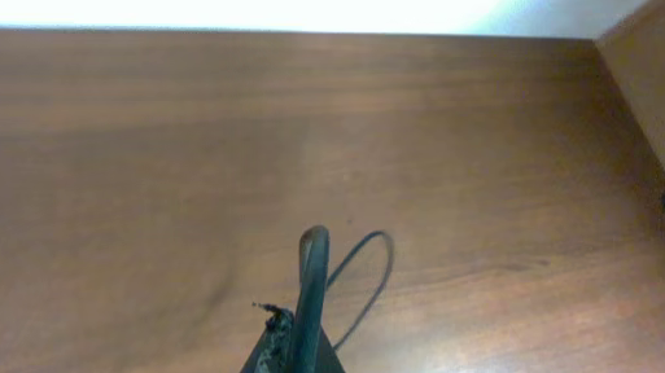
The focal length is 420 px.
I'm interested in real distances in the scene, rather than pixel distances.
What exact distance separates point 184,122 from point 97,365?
11.48 inches

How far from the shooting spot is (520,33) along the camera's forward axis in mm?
828

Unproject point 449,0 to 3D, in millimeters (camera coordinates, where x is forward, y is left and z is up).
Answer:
(679, -184, 296)

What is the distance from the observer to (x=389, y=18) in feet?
2.242

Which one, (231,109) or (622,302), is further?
(622,302)

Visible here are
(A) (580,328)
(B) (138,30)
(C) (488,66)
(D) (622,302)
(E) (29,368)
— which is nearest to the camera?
(E) (29,368)

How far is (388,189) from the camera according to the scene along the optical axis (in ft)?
1.957

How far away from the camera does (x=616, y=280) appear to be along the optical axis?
68.7 centimetres

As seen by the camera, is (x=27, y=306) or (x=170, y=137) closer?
(x=27, y=306)

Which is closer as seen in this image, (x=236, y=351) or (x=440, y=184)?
(x=236, y=351)

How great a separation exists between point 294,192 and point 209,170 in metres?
0.111

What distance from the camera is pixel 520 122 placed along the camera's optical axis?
0.747 m

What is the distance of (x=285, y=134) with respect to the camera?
57.1 centimetres

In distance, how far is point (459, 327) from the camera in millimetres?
557

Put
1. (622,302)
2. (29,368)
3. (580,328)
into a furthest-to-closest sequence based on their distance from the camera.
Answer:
(622,302), (580,328), (29,368)

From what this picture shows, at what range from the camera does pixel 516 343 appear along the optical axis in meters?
0.579

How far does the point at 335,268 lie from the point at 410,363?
0.473 ft

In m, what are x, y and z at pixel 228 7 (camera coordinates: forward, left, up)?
(0.566, 0.143, 0.246)

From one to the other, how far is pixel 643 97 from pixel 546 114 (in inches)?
9.41

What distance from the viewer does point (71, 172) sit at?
45.2 centimetres

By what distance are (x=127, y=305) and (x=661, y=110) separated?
965 millimetres

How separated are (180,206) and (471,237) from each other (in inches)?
15.81

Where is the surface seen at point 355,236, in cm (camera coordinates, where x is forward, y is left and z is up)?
(55.2, -2.9, -6.4)
